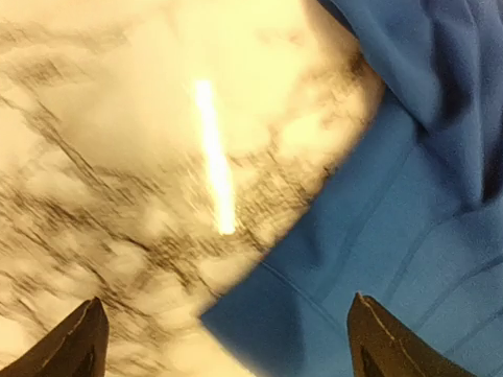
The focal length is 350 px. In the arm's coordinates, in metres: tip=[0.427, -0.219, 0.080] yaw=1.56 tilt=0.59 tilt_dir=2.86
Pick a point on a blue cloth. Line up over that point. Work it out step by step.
Blue cloth: pixel (432, 221)
Where the gripper would land: (202, 266)
Offset right in the image: about 0.131 m
Offset up in the image: about 0.013 m
Image right, in the arm's axes = (cos(yaw), sin(yaw)) = (cos(1.56), sin(1.56)) = (0.011, 1.000)
Image up, in the arm's axes = (-sin(yaw), cos(yaw)) = (-1.000, 0.011)
Move = offset right * image right + offset up * image up = 0.131 * (0.011, 1.000) + 0.013 * (-1.000, 0.011) = (-0.012, 0.131) m
New position = tip + move = (0.427, -0.219) + (-0.012, 0.131) = (0.415, -0.088) m
Distance to move = sqrt((-0.012)^2 + 0.131^2) = 0.132 m
Lined up to begin with (within 0.02 m)? 0.132 >= 0.02, so no
